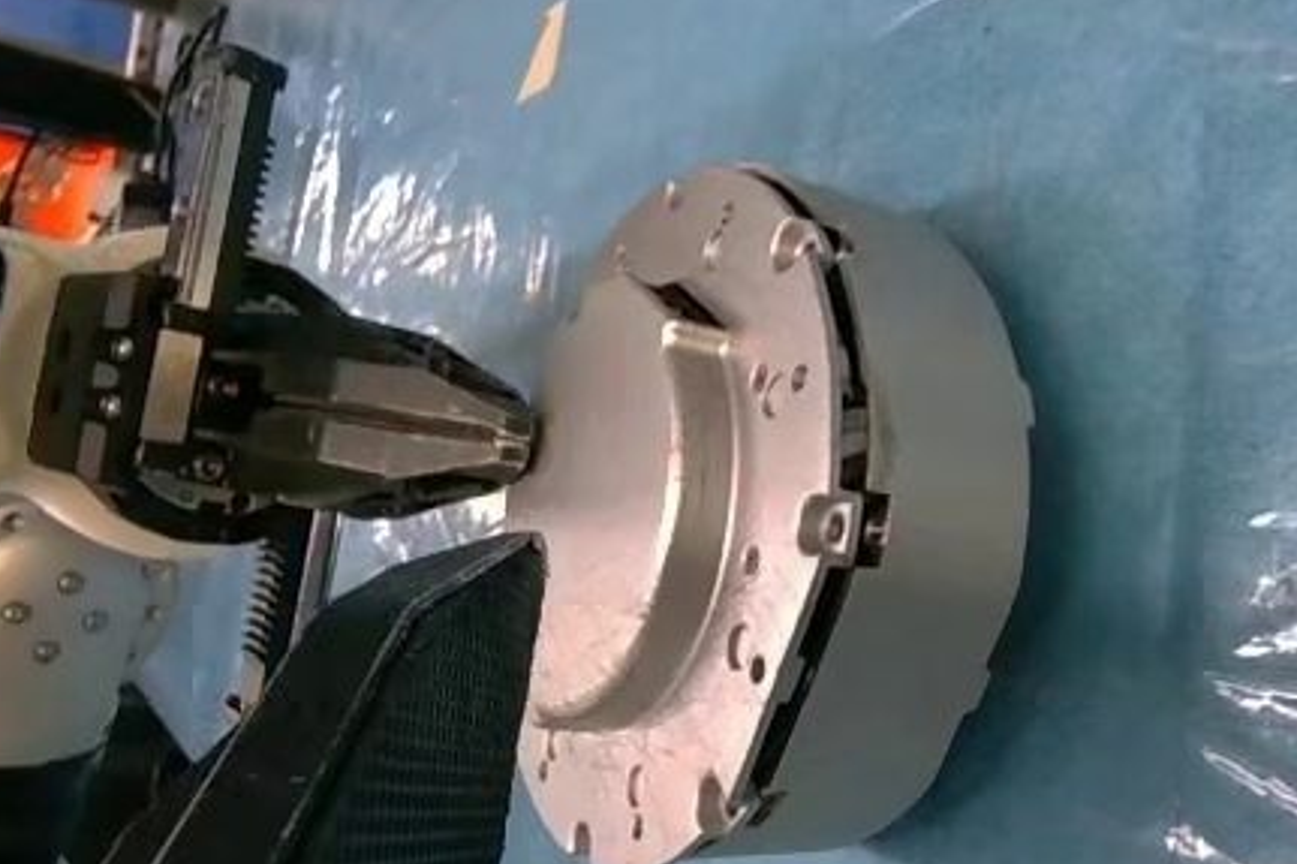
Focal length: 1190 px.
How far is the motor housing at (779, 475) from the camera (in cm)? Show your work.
Real span ≈ 8.3 cm
Opposite edges: (677, 861), (853, 201)
Span in the image = √((853 - 677)² + (861 - 201)²) = 683 px
Distance from the camera = focal length × real span / span in the image = 1190 × 8.3 / 683 = 14.5 cm
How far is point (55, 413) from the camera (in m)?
0.19
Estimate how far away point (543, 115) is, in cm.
31.0
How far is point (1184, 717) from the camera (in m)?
0.13
